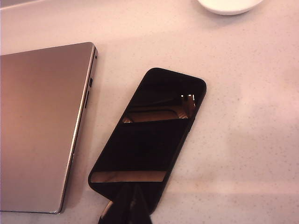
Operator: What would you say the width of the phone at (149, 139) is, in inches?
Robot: 3.1
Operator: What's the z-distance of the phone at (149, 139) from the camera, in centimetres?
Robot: 23.5
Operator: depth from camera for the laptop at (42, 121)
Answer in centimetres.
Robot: 26.7
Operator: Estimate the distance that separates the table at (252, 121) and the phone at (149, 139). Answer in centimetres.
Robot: 11.3
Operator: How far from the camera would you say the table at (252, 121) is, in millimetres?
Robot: 229
